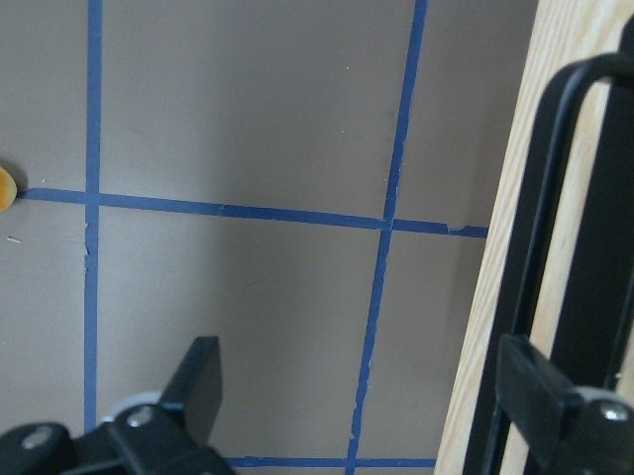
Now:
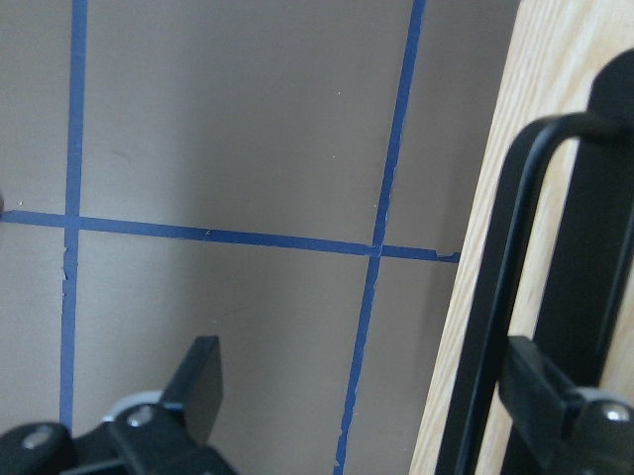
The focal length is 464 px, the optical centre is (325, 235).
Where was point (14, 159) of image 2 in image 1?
[37, 139]
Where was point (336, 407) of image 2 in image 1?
[350, 380]
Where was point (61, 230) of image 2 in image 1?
[82, 206]
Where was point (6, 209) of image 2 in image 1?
[30, 186]
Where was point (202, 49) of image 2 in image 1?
[214, 28]
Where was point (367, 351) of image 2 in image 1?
[379, 325]
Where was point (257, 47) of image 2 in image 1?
[266, 24]
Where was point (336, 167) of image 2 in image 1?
[346, 142]
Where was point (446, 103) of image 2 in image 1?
[454, 76]
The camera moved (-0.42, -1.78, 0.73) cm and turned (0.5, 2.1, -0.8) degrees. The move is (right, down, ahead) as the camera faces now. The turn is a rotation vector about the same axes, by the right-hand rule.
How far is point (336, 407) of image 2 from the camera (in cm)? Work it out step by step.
Same point in image 1: (350, 380)
Lens distortion: small
Corrected for the turn = (350, 380) rotated by (-0.5, -2.1, 0.8) degrees = (331, 384)
Shift in y = 384 - 407 = -23 px
Pixels from centre = 384 - 235 = 149 px
Depth = (focal length * move down - pixels from centre * move ahead) / shift = (464 * (-1.78) - 149 * 0.73) / (-23) = (-825.92 - 108.77) / (-23) = -934.69 / (-23) = 40.6 cm
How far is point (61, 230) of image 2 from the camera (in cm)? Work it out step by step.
Same point in image 1: (82, 206)
Lens distortion: small
Corrected for the turn = (82, 206) rotated by (-0.5, -2.1, 0.8) degrees = (60, 206)
Shift in y = 206 - 230 = -24 px
Pixels from centre = 206 - 235 = -29 px
Depth = (focal length * move down - pixels from centre * move ahead) / shift = (464 * (-1.78) - (-29) * 0.73) / (-24) = (-825.92 - (-21.17)) / (-24) = -804.75 / (-24) = 33.5 cm
